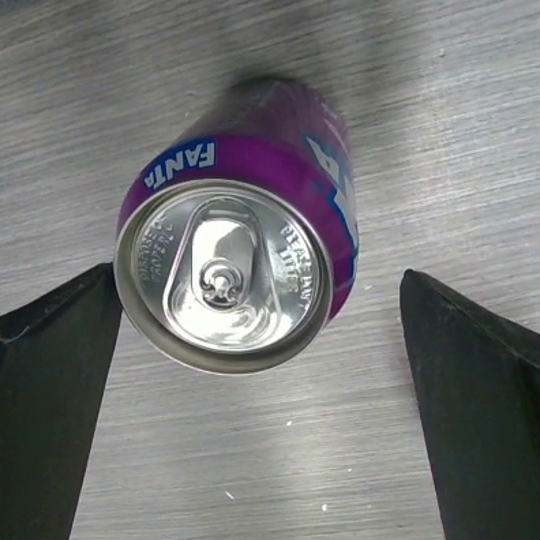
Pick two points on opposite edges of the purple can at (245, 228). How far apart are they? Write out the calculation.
Physical span ≈ 5.8 cm
Opposite edges: (167, 150), (334, 317)
Apparent span = √((334 − 167)² + (317 − 150)²) = 236 px
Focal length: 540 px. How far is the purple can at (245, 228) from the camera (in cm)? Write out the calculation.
Depth = focal length × physical span / apparent span = 540 × 5.8 / 236 = 13.3 cm
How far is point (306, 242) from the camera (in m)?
0.123
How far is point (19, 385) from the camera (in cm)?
8.7
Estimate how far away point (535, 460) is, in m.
0.075
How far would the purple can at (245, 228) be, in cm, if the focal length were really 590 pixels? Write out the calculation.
Depth = focal length × physical span / apparent span = 590 × 5.8 / 236 = 14.5 cm
